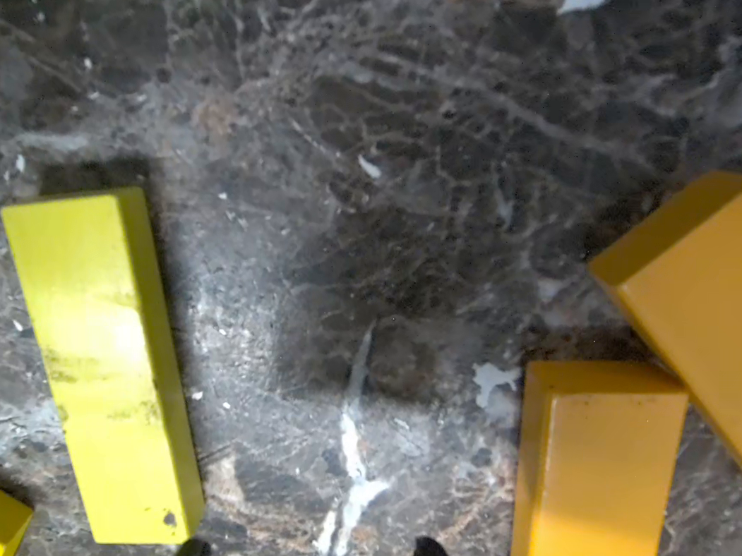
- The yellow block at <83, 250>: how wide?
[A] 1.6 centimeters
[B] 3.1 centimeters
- [B]
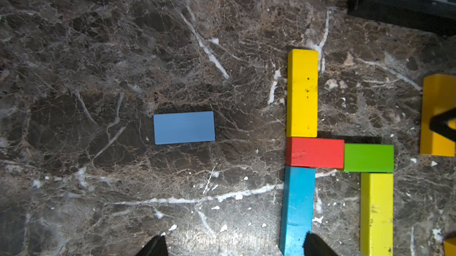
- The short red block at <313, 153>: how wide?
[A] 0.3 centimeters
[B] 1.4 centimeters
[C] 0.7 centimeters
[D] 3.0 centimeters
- [D]
